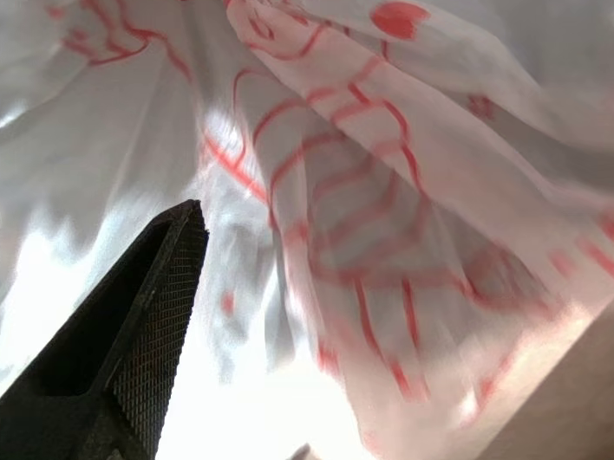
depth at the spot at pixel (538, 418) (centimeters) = 81.5
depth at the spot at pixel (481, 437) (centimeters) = 83.2
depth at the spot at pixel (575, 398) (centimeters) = 79.1
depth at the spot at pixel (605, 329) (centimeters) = 67.9
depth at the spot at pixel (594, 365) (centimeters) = 73.1
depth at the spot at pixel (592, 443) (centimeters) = 91.9
